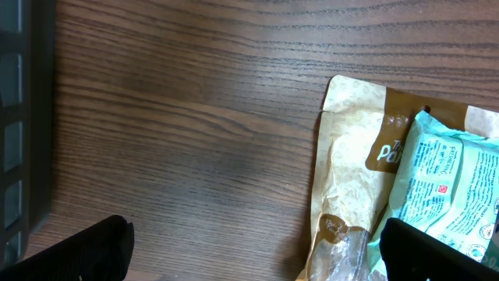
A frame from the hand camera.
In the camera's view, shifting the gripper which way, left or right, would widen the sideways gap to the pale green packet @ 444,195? Left
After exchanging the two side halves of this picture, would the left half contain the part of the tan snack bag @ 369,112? Yes
